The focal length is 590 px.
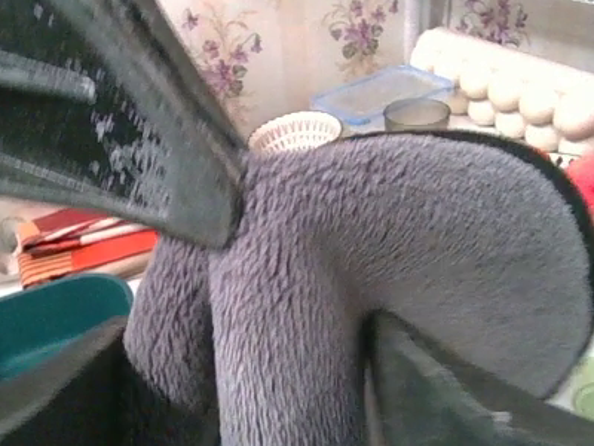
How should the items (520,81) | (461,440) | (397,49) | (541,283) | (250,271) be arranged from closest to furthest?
(461,440) < (250,271) < (541,283) < (520,81) < (397,49)

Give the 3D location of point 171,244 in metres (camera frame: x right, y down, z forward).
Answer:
(-0.025, 0.004, 0.115)

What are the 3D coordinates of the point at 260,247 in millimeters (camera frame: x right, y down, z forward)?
(-7, 5, 108)

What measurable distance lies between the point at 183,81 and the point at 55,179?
32 mm

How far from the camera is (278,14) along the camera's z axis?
75.9 centimetres

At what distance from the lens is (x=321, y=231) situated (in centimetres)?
11.2

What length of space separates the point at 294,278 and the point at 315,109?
0.662m

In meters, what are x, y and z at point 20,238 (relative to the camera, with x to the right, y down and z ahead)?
(-0.314, 0.017, 0.639)

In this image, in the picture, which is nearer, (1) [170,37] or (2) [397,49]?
(1) [170,37]

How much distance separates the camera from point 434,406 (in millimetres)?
98

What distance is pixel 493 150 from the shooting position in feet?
0.421

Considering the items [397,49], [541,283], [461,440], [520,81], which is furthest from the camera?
[397,49]

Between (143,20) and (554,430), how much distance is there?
3.53 inches

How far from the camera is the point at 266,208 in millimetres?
109

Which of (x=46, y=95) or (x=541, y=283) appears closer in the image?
(x=46, y=95)

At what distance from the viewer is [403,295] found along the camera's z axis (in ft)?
0.423

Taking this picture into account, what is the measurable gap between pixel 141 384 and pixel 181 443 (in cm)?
1.5

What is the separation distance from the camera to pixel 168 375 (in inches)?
4.50

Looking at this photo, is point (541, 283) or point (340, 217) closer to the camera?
point (340, 217)

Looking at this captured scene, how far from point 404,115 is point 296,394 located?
61.1cm

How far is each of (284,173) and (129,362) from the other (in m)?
0.050

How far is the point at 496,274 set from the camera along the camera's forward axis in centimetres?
13.4

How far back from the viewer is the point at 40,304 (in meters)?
0.491
